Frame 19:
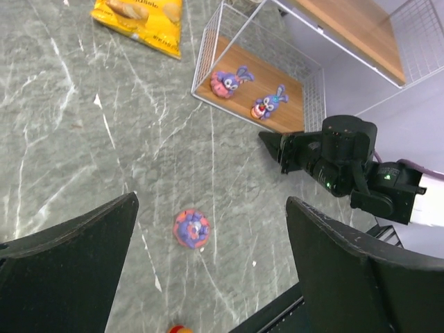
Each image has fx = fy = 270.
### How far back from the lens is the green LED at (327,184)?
0.422 m

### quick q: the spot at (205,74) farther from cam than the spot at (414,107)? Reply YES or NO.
NO

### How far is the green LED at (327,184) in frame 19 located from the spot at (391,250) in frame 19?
0.366 m

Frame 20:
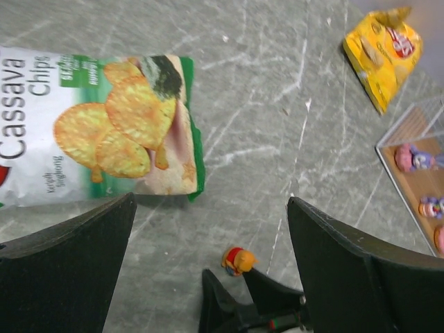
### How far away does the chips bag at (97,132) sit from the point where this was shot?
0.222 m

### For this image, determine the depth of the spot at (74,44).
0.309 m

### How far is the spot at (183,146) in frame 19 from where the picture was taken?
0.493 m

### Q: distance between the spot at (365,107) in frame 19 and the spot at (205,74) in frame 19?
0.474 m

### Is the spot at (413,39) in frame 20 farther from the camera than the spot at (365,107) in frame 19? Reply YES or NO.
NO

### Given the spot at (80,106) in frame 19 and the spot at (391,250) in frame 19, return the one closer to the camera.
the spot at (391,250) in frame 19

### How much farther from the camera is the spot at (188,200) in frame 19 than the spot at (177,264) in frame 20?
0.138 m

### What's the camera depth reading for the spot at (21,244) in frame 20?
0.078 m

